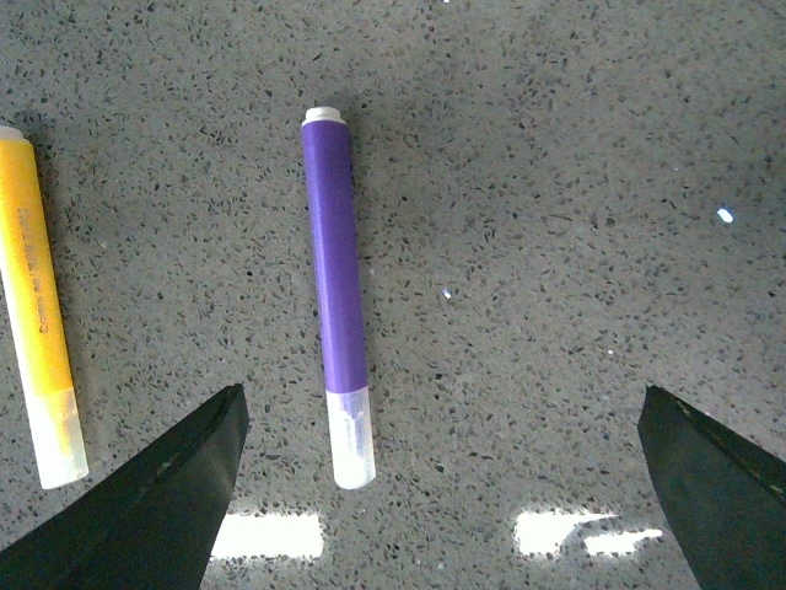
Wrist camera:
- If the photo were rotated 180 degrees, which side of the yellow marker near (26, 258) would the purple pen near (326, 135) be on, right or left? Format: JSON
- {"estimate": "left"}
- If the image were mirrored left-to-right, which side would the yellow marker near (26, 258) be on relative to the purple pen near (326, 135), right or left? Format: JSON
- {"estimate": "right"}
